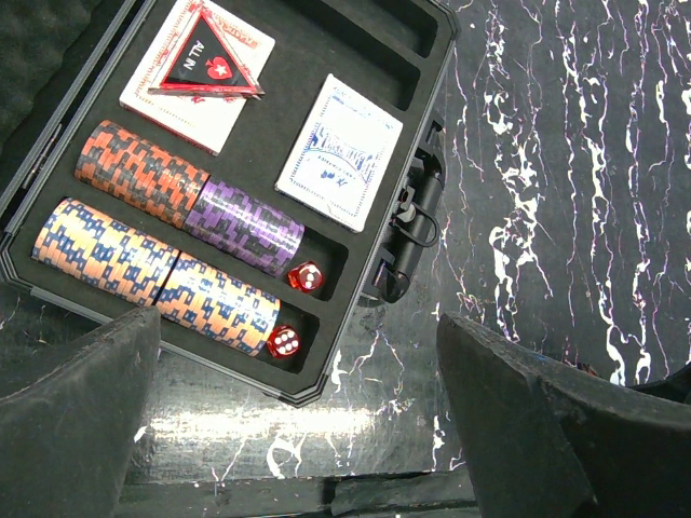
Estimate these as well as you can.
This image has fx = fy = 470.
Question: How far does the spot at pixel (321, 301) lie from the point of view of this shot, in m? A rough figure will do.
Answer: 0.31 m

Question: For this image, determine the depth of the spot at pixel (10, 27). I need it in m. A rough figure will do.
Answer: 0.23 m

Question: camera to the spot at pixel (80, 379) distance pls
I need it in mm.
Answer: 92 mm

